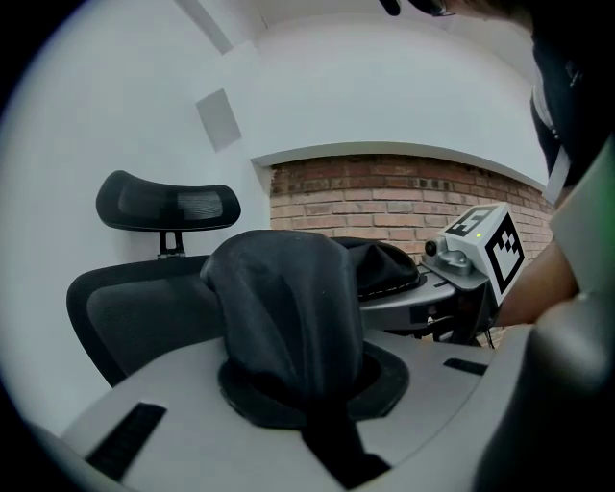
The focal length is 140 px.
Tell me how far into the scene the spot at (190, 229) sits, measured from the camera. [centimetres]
32cm
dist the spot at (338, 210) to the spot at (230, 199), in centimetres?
44cm
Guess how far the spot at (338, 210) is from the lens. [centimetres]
63cm
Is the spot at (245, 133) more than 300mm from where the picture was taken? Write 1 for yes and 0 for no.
1
